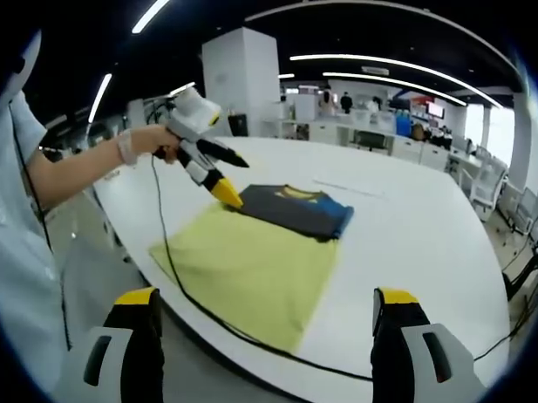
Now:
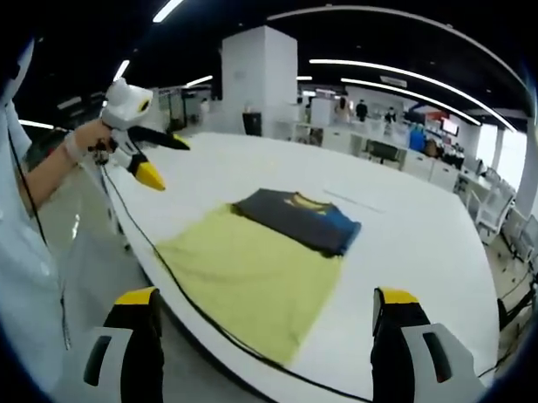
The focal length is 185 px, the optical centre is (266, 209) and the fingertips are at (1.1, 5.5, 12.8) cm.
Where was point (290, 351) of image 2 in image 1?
[293, 338]
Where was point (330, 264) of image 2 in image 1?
[326, 249]
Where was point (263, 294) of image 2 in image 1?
[262, 284]
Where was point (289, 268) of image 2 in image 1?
[284, 256]
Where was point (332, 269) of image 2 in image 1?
[328, 253]
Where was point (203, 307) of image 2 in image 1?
[203, 303]
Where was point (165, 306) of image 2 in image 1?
[166, 306]
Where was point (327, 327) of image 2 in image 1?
[328, 311]
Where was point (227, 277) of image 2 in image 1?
[224, 271]
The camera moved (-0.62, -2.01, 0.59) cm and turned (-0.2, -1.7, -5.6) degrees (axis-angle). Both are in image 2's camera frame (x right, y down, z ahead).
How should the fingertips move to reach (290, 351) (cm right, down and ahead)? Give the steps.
Match in image 1: (293, 338)
Lens distortion: too large to triangulate
Estimated depth ≈ 20.7 cm
Right of the camera ≈ 3.4 cm
Down from the camera ≈ 20.3 cm
From the fingertips = (right, down, depth) - fingertips = (3.4, 20.3, 20.7) - (1.1, 5.5, 12.8) = (2.3, 14.8, 7.9) cm
If I closed now, would that point be between the fingertips? no
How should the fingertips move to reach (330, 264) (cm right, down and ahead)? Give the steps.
Match in image 1: (326, 249)
Lens distortion: small
Without the rotation = (326, 249) rotated by (0.2, 1.7, 5.6) degrees = (328, 255)
Parallax in y = 255 - 264 = -9 px, too small to triangulate
Estimated depth ≈ 34.5 cm
Right of the camera ≈ 12.9 cm
Down from the camera ≈ 11.1 cm
From the fingertips = (right, down, depth) - fingertips = (12.9, 11.1, 34.5) - (1.1, 5.5, 12.8) = (11.8, 5.6, 21.7) cm
If I closed now, would that point be between the fingertips? no
